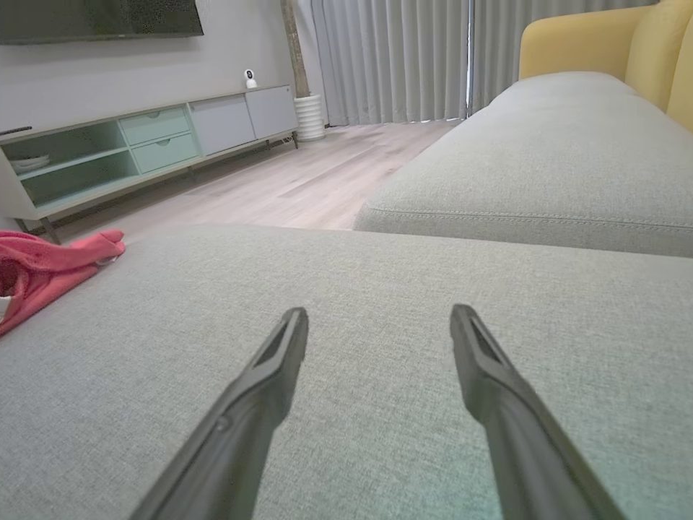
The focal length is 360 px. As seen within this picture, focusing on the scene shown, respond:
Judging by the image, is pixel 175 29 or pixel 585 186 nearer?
pixel 585 186

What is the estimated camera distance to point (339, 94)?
390.4cm

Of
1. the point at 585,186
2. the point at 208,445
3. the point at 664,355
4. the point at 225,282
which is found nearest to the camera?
the point at 208,445

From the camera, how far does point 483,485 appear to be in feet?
0.378

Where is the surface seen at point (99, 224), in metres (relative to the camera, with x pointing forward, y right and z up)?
(1.979, -1.299, 0.181)

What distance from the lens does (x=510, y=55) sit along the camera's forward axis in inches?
118.31

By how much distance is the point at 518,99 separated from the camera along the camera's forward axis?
1235 mm

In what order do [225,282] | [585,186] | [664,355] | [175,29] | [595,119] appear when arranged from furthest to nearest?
[175,29]
[595,119]
[585,186]
[225,282]
[664,355]

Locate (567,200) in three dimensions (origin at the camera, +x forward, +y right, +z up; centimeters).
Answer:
(42.9, 27.6, 7.5)

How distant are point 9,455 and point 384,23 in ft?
12.990

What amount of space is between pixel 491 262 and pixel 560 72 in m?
2.388

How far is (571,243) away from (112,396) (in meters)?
0.461

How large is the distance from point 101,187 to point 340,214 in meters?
1.322

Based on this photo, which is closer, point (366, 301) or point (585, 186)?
point (366, 301)

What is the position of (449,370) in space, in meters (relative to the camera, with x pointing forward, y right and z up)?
(0.165, 0.050, -0.053)

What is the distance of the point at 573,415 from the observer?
0.131m

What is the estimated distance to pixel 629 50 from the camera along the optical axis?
1.919 m

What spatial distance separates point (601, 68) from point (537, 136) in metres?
2.010

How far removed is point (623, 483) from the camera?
10.5 cm

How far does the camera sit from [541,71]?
221.7 centimetres

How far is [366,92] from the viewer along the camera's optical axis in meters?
3.751

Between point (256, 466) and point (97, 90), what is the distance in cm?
270.5

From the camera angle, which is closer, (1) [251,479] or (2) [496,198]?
(1) [251,479]
